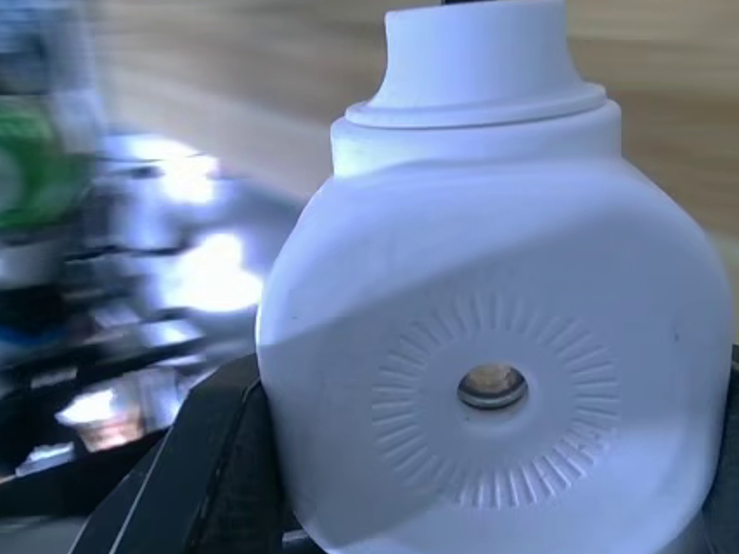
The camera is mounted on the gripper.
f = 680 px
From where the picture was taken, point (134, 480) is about 0.070 m away.
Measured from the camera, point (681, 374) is 0.077 m away.
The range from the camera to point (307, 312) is 0.078 m.
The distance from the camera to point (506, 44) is 0.073 m.
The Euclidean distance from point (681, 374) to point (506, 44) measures 0.043 m.
